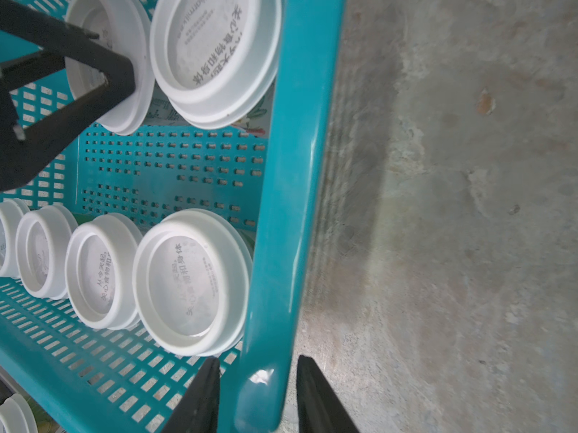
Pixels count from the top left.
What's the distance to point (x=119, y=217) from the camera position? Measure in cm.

That's 15.0 cm.

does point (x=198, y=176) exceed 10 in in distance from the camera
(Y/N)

N

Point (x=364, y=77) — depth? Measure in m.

0.166 m or so.

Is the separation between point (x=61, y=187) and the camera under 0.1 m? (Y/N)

N

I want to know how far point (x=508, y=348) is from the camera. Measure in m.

Around 0.142 m.

